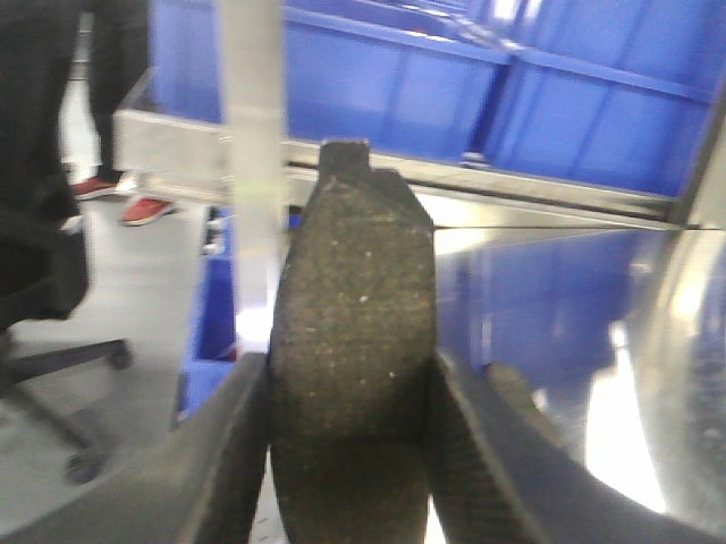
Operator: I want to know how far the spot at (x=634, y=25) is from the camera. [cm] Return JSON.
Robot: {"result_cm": 74.1}
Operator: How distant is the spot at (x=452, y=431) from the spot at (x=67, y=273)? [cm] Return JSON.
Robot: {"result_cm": 121.8}
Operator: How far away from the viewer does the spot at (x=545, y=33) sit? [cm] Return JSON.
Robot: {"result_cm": 73.4}
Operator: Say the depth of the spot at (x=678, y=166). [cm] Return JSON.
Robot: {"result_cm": 85.7}
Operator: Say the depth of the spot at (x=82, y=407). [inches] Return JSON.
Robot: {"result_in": 57.8}
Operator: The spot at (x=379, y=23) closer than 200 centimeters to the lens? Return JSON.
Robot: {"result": true}
